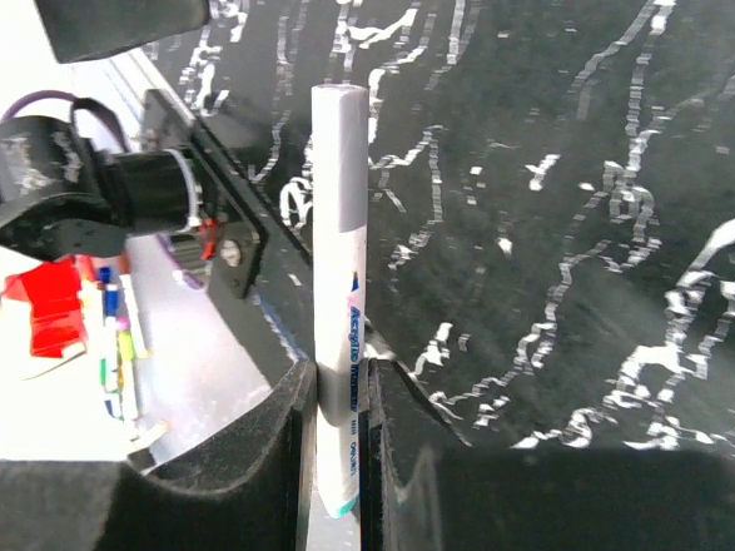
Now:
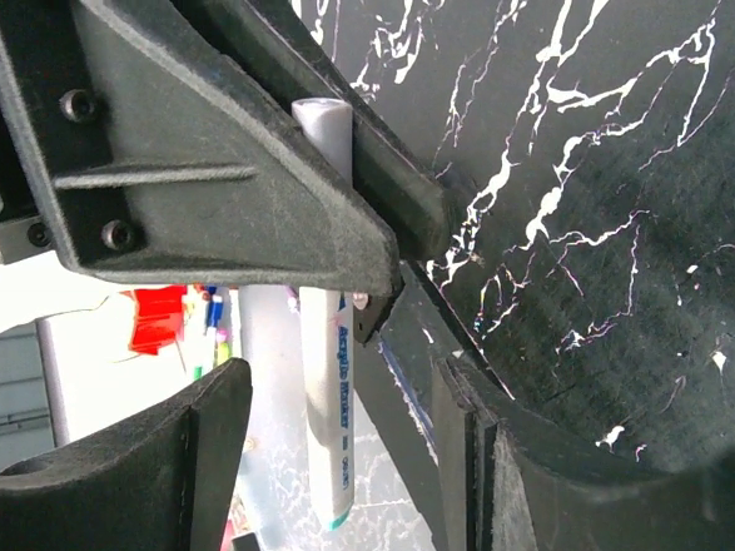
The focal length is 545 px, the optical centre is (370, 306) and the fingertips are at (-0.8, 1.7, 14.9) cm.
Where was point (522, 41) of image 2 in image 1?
out of view
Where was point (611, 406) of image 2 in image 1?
[438, 306]
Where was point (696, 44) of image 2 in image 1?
out of view
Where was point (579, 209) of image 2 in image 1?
[390, 134]
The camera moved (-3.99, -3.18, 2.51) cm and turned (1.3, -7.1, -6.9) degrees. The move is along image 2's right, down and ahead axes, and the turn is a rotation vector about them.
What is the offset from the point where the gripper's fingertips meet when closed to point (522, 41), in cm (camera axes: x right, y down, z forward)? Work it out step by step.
In image 1: out of view, so can't triangulate
Depth ~ 25.3 cm
Right of the camera ~ 7.2 cm
Down from the camera ~ -12.4 cm
From the fingertips = (right, down, depth) - fingertips = (7.2, -12.4, 25.3) - (-0.8, 1.7, 14.9) = (8.0, -14.1, 10.4) cm
Between the fingers? no
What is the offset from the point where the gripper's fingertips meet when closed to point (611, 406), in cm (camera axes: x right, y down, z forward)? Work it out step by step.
In image 1: (438, 306)
Lens distortion: small
With the camera's turn undone = (438, 306) rotated by (-1.3, 7.1, 6.9) degrees = (507, 331)
Shift in x = 507 - 611 = -104 px
Pixels from centre = 507 - 370 = 137 px
Depth = (focal length * move right - pixels from centre * move ahead) / shift = (545 * (-3.99) - 137 * 2.51) / (-104) = (-2174.55 - 343.87) / (-104) = -2518.42 / (-104) = 24.2 cm
Right of the camera ~ 10.8 cm
Down from the camera ~ 4.5 cm
From the fingertips = (right, down, depth) - fingertips = (10.8, 4.5, 24.2) - (-0.8, 1.7, 14.9) = (11.6, 2.8, 9.3) cm
Between the fingers? no
